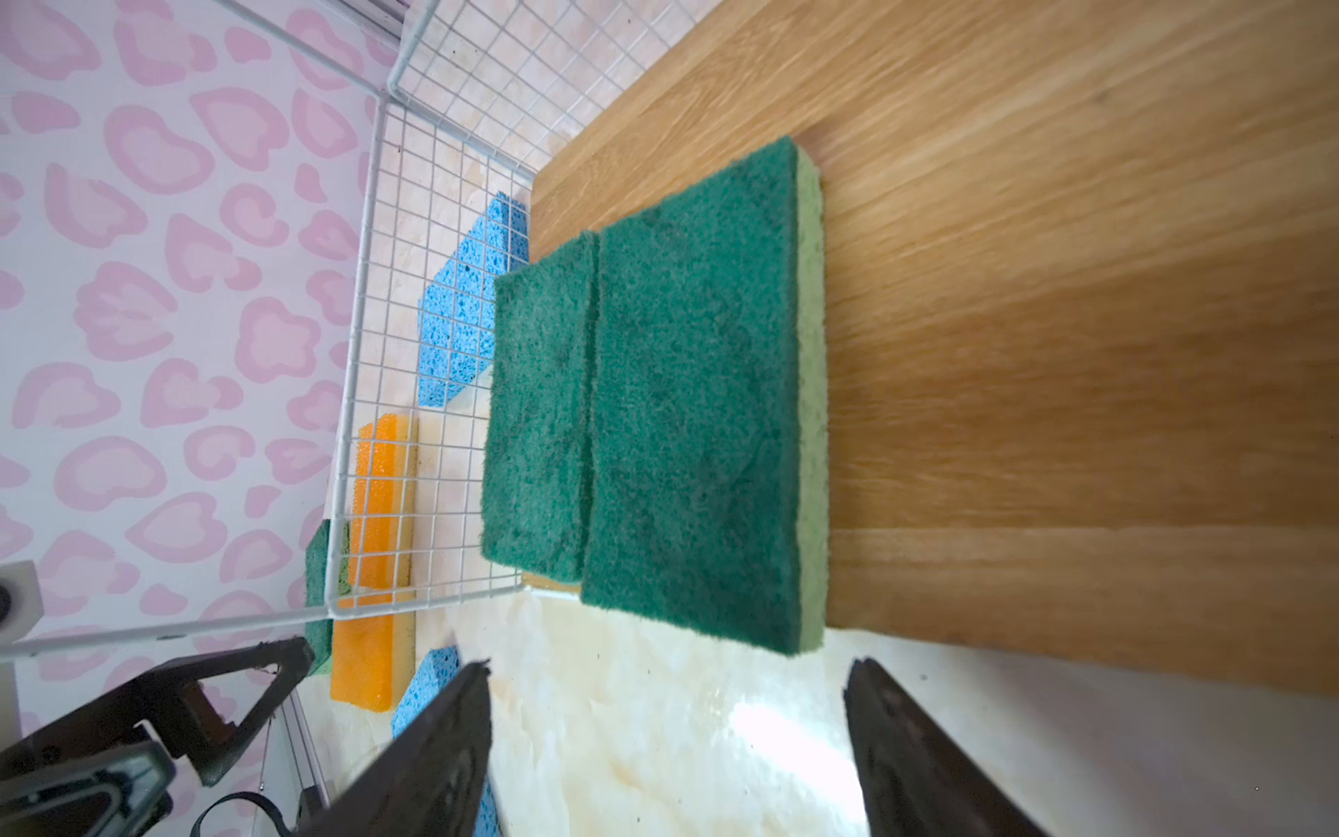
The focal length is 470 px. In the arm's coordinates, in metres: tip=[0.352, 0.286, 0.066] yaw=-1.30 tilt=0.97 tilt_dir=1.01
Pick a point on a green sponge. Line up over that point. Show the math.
Green sponge: at (537, 451)
Spot straight below the gripper: (770, 647)
Gap right in the image ≈ -0.083 m
Gap up in the image ≈ 0.054 m
Image right, in the arm's axes = (cos(yaw), sin(yaw)) = (cos(-1.30), sin(-1.30)) = (0.267, -0.964)
Image up, in the arm's axes = (-sin(yaw), cos(yaw)) = (0.964, 0.267)
Move = gap right × image right + gap up × image up = -0.083 × (0.267, -0.964) + 0.054 × (0.964, 0.267) = (0.030, 0.094) m
New position = tip + move = (0.352, 0.286) + (0.030, 0.094) = (0.382, 0.380) m
Length of the move = √(0.030² + 0.094²) = 0.099 m
Lined up already (within 0.02 m)? 0.099 ≥ 0.02, so no
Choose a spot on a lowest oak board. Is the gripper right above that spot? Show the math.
Lowest oak board: at (1081, 164)
Spot straight below the gripper: (770, 647)
Gap right in the image ≈ 0.075 m
Gap up in the image ≈ 0.093 m
Image right, in the arm's axes = (cos(yaw), sin(yaw)) = (cos(-1.30), sin(-1.30)) = (0.267, -0.964)
Image up, in the arm's axes = (-sin(yaw), cos(yaw)) = (0.964, 0.267)
Move = gap right × image right + gap up × image up = 0.075 × (0.267, -0.964) + 0.093 × (0.964, 0.267) = (0.110, -0.047) m
New position = tip + move = (0.352, 0.286) + (0.110, -0.047) = (0.462, 0.239) m
Length of the move = √(0.110² + (-0.047)²) = 0.120 m
Lined up (within 0.02 m)? 0.120 ≥ 0.02, so no
